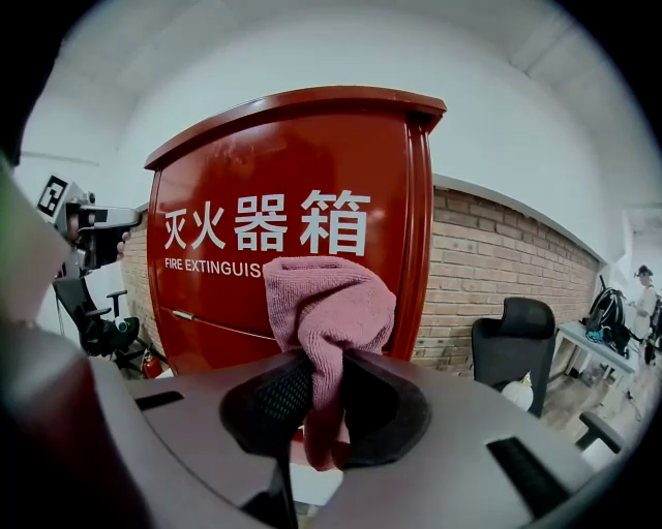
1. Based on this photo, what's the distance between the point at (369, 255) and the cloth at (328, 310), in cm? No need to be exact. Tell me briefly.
roughly 5 cm
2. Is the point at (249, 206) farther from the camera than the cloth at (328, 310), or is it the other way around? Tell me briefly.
The point at (249, 206) sits farther back.
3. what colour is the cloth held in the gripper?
dusty pink
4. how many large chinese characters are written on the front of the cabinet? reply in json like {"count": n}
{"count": 4}
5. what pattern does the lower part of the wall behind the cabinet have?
brick pattern
